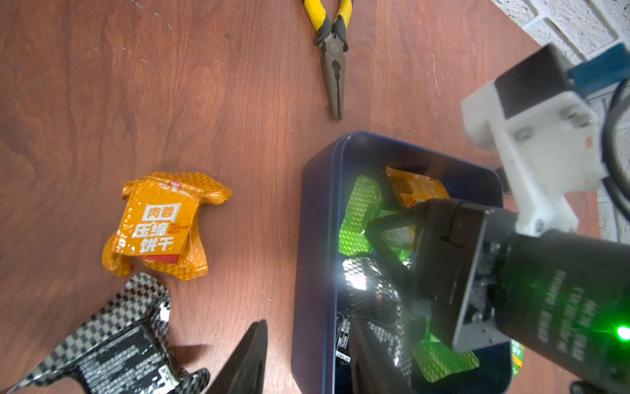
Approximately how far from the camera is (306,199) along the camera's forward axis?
17.7 centimetres

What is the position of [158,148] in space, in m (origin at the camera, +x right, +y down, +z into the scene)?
(-0.106, -0.034, 0.153)

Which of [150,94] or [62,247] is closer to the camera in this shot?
[62,247]

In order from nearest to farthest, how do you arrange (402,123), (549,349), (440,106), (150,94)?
(549,349) < (150,94) < (402,123) < (440,106)

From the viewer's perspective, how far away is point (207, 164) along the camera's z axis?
6.47 inches

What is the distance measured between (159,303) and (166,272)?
1.8 centimetres

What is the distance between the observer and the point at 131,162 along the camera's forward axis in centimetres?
14.6

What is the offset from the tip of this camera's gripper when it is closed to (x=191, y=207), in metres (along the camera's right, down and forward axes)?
(-0.072, -0.047, 0.037)

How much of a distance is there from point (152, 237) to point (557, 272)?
20.4 cm

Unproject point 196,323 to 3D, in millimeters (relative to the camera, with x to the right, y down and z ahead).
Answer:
(-79, 78, 150)

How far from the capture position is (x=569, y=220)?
113 millimetres

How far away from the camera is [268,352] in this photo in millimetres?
168

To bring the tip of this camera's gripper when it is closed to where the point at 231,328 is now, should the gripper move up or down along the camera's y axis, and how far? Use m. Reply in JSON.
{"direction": "down", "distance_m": 0.035}

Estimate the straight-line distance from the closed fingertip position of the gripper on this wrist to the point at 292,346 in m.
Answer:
0.099

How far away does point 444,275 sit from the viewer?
126mm

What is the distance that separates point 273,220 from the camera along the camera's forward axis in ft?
0.588

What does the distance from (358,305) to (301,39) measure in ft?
0.768

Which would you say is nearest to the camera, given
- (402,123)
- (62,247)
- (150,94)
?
(62,247)

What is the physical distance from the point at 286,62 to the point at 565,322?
23.7 centimetres

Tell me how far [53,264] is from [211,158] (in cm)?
10.5

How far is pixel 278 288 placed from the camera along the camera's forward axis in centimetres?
17.5

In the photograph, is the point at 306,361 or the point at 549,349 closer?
the point at 549,349

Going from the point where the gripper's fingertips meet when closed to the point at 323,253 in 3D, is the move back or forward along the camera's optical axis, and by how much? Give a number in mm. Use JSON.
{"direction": "forward", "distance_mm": 49}

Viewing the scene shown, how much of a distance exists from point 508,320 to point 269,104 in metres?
0.207

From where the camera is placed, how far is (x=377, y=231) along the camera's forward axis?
18.2cm

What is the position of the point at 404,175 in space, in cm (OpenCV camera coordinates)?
(8.9, -2.3, 21.0)

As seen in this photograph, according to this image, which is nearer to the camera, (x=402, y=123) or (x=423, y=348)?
(x=423, y=348)
